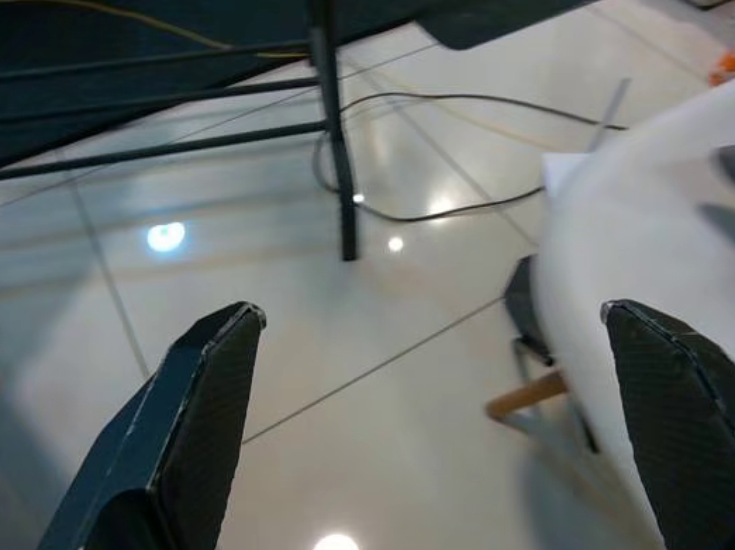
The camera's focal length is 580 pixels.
From the camera, how far is the point at [283, 218], in mm? Just the number.
871
For this image, determine the depth of the point at [214, 231]. [mm] Just the number.
857
The point at [41, 334] is less than 1700 millimetres from camera, true?
yep
I want to know how far the point at [330, 23] is from the camera. [mm] Just the number.
704
For the point at [124, 411] and the point at [107, 173], whose distance to the camera is larger?
point at [107, 173]
Estimate depth: the point at [430, 159]. [mm] Just the number.
940
